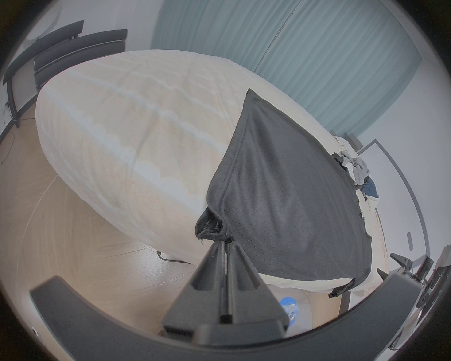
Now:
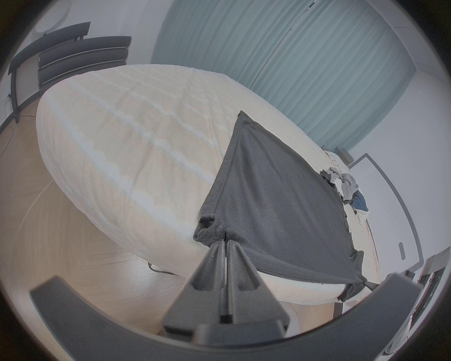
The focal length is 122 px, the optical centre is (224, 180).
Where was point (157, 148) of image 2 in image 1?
[163, 118]
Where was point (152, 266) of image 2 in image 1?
[162, 255]
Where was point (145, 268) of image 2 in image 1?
[154, 257]
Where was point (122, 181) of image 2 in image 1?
[124, 153]
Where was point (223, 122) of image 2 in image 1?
[231, 98]
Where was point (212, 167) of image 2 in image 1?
[225, 138]
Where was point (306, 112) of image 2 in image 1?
[314, 96]
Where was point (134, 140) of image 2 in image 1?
[138, 112]
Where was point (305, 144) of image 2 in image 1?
[314, 127]
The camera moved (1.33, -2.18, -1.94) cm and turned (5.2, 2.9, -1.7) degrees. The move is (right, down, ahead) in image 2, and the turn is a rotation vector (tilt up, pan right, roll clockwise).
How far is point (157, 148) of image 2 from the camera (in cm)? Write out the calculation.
Match in image 1: (163, 118)
Lens distortion: too large to triangulate
Depth by eye ≈ 15.3 cm
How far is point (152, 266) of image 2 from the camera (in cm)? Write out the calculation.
Match in image 1: (162, 255)
Lens distortion: too large to triangulate
Depth by eye ≈ 35.6 cm
